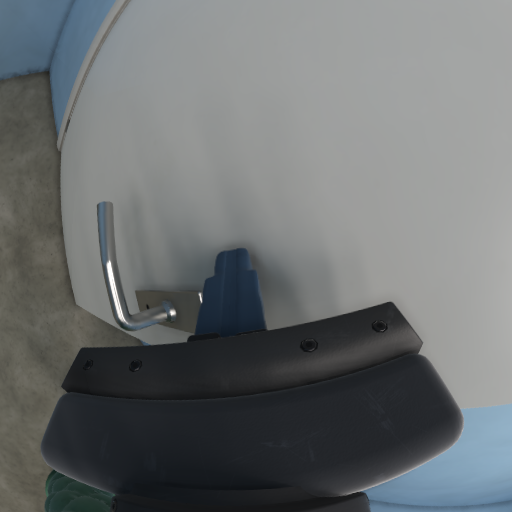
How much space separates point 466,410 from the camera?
0.849 ft

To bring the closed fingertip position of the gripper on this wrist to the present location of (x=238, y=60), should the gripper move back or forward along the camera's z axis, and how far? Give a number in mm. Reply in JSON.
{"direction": "back", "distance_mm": 20}

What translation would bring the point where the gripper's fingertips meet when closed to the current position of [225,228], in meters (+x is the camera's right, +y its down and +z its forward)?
(-0.008, -0.024, 0.013)

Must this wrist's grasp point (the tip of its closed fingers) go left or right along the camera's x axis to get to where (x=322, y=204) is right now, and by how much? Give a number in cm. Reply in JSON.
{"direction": "right", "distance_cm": 4.9}

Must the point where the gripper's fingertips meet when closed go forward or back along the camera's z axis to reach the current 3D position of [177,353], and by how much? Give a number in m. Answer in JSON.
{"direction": "back", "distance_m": 0.091}

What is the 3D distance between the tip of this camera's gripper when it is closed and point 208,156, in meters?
0.084

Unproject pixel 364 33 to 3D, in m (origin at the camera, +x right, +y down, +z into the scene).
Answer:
(0.060, -0.124, 0.078)

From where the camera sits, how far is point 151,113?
0.211 meters

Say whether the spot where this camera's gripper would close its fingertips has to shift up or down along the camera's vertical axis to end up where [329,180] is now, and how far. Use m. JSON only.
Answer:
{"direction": "up", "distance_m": 0.044}

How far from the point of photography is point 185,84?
0.170m

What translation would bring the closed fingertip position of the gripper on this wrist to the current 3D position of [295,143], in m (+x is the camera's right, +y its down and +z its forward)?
(0.036, -0.068, -0.031)

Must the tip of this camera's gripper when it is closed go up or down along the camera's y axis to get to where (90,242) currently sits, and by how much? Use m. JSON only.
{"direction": "up", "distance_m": 0.035}

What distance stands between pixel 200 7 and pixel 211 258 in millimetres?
270

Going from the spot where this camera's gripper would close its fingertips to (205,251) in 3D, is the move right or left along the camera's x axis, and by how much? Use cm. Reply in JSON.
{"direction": "left", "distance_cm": 2.6}

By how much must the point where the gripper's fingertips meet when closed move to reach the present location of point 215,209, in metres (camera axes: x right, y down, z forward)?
(-0.016, -0.038, 0.016)

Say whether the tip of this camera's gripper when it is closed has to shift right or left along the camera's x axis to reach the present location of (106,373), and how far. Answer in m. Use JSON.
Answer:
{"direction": "left", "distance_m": 0.032}

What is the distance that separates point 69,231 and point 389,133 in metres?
0.964

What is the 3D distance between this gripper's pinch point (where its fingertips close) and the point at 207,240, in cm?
3.9

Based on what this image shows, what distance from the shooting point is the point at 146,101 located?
216mm

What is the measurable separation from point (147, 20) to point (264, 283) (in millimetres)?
441
